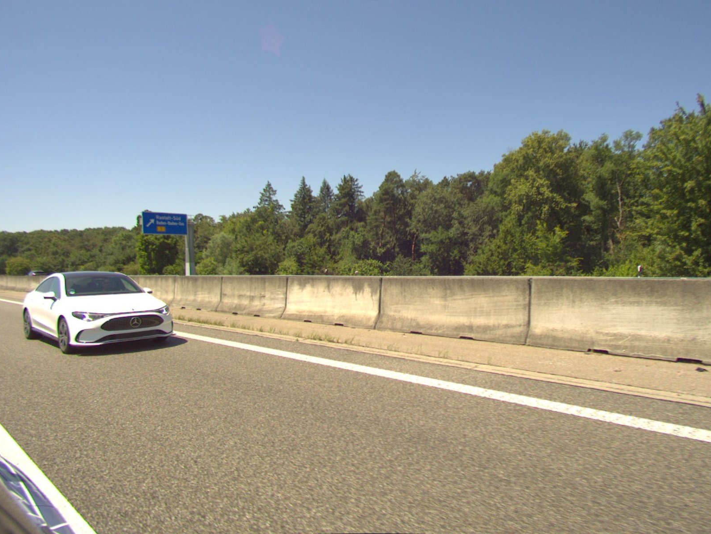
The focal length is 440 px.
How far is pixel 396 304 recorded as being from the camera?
9.78 m

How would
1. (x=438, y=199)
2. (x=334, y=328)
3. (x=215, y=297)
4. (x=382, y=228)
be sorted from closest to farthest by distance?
1. (x=334, y=328)
2. (x=215, y=297)
3. (x=438, y=199)
4. (x=382, y=228)

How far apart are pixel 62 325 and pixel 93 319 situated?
68 cm

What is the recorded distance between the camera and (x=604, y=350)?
22.6ft

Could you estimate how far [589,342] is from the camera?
6915mm

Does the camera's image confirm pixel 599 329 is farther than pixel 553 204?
No

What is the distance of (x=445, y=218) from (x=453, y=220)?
192 centimetres

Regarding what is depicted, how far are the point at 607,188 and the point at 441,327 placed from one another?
184ft

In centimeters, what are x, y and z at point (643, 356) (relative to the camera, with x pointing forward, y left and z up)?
(641, -428, -129)

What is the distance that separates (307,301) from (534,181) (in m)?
52.7

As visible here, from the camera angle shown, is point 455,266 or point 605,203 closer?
point 605,203

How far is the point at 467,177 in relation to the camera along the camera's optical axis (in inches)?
3075

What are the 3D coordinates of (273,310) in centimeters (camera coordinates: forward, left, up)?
(1285, 233, -122)

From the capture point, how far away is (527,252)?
38.1 m

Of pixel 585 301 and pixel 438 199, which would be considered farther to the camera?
pixel 438 199

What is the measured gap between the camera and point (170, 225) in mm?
58745

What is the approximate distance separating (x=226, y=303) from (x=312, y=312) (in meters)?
4.27

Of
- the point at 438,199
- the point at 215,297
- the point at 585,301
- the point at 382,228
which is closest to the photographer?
the point at 585,301

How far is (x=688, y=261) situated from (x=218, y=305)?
75.6ft

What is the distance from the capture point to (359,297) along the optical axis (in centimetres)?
1058

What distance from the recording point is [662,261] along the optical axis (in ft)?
78.0

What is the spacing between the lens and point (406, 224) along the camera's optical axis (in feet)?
246

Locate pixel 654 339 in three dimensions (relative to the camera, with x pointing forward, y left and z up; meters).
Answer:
(6.40, -4.45, -1.05)
